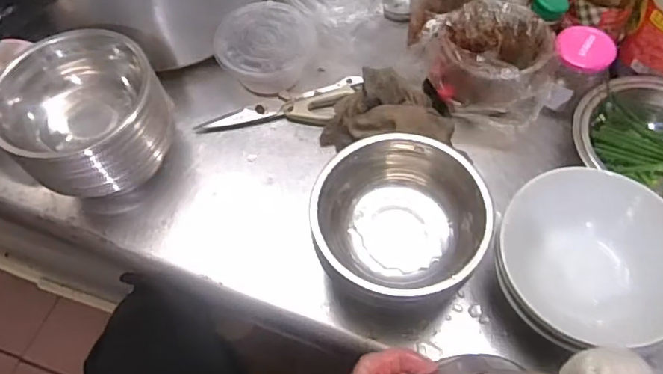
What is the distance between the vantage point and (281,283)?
1.758 ft

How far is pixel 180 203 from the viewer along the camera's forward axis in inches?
22.85

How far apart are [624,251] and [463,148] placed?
193mm

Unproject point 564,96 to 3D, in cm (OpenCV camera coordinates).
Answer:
(25.6, -9.9, 59.8)

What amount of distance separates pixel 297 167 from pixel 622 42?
15.55 inches

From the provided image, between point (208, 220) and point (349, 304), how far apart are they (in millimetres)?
173

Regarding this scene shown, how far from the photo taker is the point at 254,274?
1.774 ft

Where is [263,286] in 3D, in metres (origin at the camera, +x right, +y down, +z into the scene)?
(-0.067, 0.097, 0.536)

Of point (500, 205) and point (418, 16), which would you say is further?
point (418, 16)

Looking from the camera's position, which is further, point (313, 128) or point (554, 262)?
point (313, 128)

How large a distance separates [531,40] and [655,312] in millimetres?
296

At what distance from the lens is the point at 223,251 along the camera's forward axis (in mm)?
553

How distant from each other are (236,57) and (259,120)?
75 mm

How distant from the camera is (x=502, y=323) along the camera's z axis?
1.628ft

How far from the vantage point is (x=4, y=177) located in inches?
23.73

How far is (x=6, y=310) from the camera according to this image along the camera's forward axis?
1216mm

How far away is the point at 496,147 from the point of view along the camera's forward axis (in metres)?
0.608

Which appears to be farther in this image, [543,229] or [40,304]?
[40,304]

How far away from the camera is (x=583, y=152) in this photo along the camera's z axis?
0.542m

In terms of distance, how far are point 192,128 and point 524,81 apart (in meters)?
0.362

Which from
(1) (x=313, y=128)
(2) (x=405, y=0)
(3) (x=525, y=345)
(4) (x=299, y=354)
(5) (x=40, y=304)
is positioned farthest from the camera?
(5) (x=40, y=304)

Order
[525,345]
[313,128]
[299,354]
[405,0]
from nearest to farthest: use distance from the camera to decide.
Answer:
1. [525,345]
2. [299,354]
3. [313,128]
4. [405,0]

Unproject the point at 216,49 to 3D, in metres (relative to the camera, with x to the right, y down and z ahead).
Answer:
(-0.127, -0.152, 0.604)
